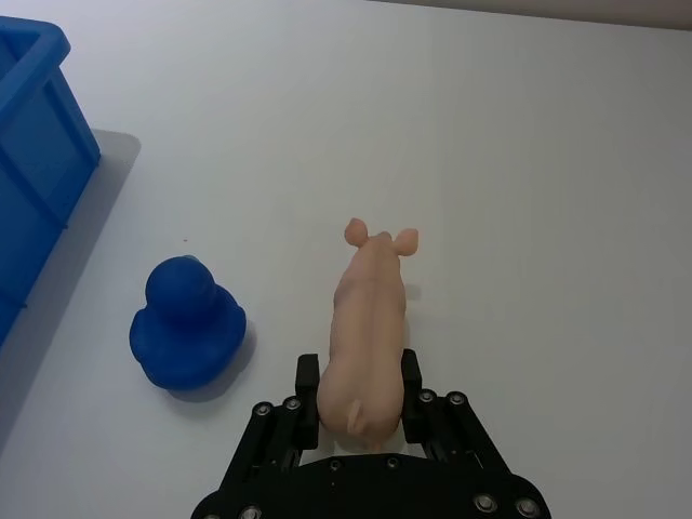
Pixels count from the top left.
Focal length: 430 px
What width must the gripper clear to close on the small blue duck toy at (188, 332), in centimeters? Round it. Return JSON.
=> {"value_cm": 4}
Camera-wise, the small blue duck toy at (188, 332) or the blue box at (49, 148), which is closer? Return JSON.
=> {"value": "small blue duck toy"}
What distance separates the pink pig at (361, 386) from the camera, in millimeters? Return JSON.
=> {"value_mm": 147}
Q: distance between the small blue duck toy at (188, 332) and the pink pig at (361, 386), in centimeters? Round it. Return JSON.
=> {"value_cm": 7}
